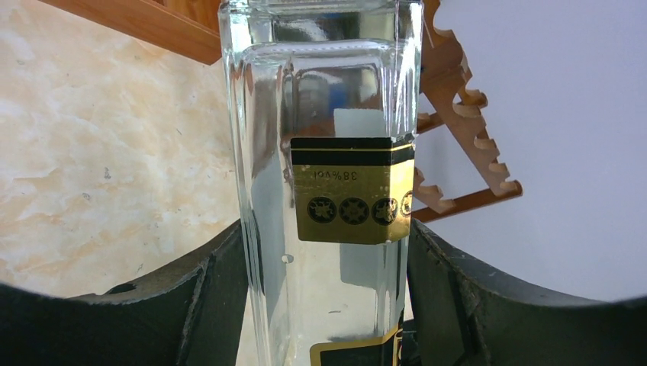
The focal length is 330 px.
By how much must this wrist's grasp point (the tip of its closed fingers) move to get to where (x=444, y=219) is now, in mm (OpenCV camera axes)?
(271, 67, 624)

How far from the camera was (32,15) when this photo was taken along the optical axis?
0.260 m

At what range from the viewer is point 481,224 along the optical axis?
28.90 inches

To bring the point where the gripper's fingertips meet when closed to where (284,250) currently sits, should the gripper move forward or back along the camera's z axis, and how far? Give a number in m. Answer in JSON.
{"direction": "back", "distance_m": 0.040}

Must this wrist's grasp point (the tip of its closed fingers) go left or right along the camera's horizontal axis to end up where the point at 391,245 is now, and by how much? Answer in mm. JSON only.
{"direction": "right", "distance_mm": 20}

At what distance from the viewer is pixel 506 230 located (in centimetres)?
70.8

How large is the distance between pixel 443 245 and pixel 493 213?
2.285 feet

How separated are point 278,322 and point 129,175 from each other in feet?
0.765

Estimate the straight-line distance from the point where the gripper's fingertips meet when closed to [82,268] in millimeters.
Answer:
199

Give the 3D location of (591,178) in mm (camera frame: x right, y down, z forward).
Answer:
(513, -10, 636)

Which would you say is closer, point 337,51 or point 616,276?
point 337,51

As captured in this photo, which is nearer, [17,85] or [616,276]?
[17,85]

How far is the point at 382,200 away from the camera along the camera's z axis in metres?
0.101

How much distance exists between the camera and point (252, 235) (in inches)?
4.44

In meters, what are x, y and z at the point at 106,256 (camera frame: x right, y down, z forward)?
(-0.169, 0.056, 0.247)

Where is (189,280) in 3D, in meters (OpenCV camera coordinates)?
(-0.034, 0.024, 0.080)

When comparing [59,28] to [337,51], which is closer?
[337,51]

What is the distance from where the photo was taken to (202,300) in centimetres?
8.3

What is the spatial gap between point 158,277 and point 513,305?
8.0cm

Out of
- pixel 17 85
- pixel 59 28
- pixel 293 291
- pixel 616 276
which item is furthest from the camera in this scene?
pixel 616 276

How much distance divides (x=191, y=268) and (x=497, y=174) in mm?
511

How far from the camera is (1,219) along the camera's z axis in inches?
8.08

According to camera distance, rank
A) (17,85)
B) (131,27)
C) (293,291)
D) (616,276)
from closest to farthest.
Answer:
(293,291) < (17,85) < (131,27) < (616,276)

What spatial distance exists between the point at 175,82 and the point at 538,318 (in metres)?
0.391

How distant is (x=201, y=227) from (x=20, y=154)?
147 mm

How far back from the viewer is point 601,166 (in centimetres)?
63.0

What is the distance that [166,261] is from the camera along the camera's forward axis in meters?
0.285
